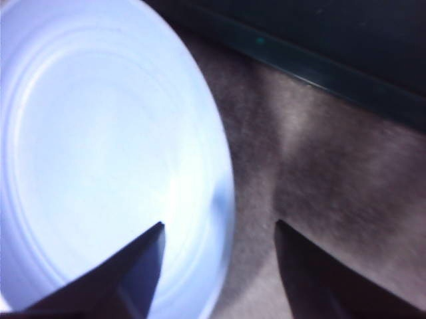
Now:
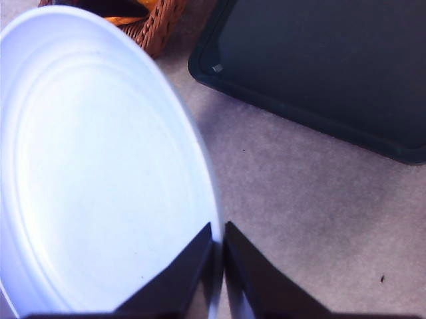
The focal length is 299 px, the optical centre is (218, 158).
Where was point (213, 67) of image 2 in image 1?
out of view
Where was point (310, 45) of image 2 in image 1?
out of view
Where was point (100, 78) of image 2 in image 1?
out of view
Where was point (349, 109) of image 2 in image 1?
out of view
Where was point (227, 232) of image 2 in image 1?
on the gripper
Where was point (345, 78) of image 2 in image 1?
out of view
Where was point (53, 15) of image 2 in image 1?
out of view
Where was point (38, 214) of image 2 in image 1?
out of view
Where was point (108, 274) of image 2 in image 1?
out of view
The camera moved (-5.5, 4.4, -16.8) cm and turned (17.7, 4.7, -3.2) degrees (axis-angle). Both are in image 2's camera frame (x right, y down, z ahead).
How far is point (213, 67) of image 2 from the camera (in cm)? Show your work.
In image 1: out of view, so can't triangulate
Depth by eye ~ 33.8 cm
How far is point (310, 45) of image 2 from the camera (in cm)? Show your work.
In image 1: out of view, so can't triangulate
Depth by eye ~ 30.3 cm
